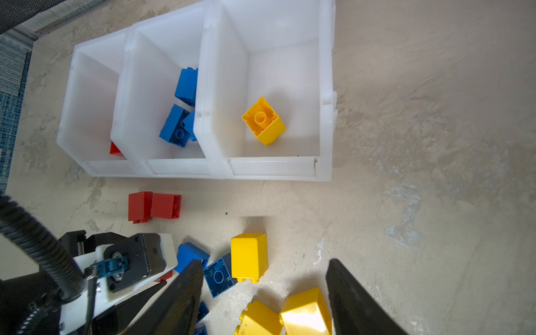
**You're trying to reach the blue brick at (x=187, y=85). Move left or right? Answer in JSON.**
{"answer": "left"}

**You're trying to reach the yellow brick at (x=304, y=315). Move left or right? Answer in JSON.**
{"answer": "right"}

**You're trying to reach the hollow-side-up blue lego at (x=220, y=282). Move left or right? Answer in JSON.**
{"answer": "left"}

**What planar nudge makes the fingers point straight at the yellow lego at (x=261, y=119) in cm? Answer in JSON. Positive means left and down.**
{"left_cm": 0.2, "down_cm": -3.5}

